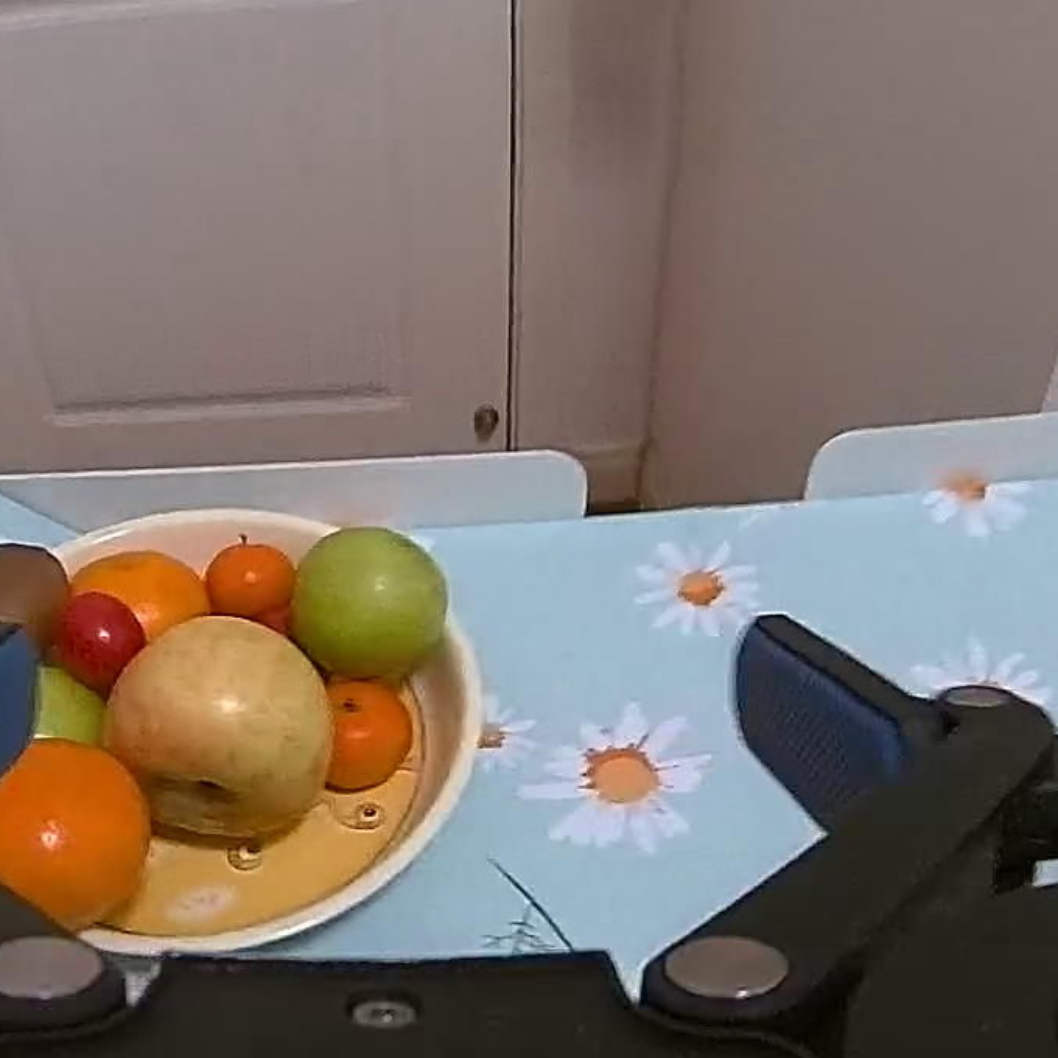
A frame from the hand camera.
At what distance from the camera does the green apple at 369,595 appear?
A) 24.6 cm
B) 38.8 cm
C) 15.6 cm
D) 61.0 cm
B) 38.8 cm
Does the green apple at 369,595 measure less than 2.2 cm from side to side?
A) No
B) Yes
A) No
The red fruit at 101,637 is how far from the camera?
A) 72.9 cm
B) 37.0 cm
B) 37.0 cm
Give me the direct distance from the red fruit at 101,637 to the green apple at 369,595.
A) 14.5 cm
B) 9.1 cm
B) 9.1 cm
